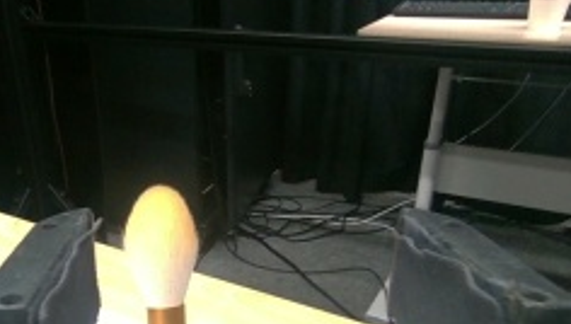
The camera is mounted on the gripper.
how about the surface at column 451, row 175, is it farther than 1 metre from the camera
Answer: Yep
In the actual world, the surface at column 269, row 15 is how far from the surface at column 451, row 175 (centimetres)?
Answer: Around 86.4 centimetres.
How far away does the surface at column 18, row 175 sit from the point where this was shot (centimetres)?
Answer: Its depth is about 139.2 centimetres.
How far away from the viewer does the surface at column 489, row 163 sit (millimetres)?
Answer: Close to 1593 millimetres.
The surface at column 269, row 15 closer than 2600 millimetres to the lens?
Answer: Yep
